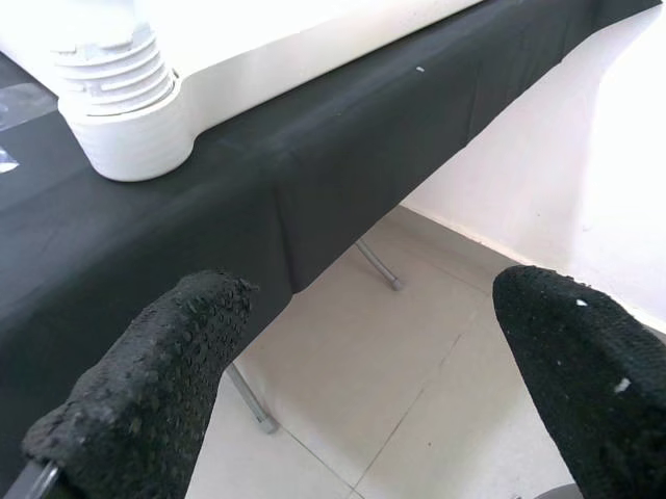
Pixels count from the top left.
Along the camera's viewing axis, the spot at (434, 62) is 34.2cm out.
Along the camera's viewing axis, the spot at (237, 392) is 91.9cm out.
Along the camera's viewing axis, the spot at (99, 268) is 19.1cm out.
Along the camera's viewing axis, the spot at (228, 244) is 24.0cm out.
